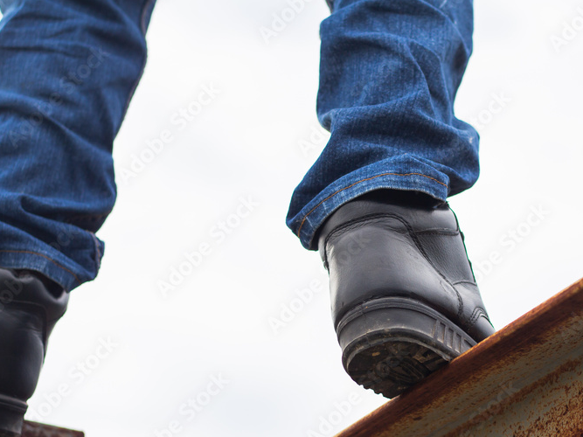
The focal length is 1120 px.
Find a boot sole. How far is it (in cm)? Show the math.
Location: (398, 343)
Edges: (342, 348), (473, 339)
Span in the image = √((473 − 342)² + (348 − 339)²) = 131 px
Actual span ≈ 9.2 cm
Depth = focal length × actual span ÷ span in the image = 1120 × 9.2 ÷ 131 = 78.7 cm
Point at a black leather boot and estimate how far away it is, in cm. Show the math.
Location: (400, 288)
Edges: (383, 190), (414, 383)
Span in the image = √((414 − 383)² + (383 − 190)²) = 195 px
Actual span ≈ 14.0 cm
Depth = focal length × actual span ÷ span in the image = 1120 × 14.0 ÷ 195 = 80.4 cm
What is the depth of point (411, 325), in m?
0.770
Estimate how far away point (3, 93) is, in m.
0.945
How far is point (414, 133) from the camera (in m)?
0.842
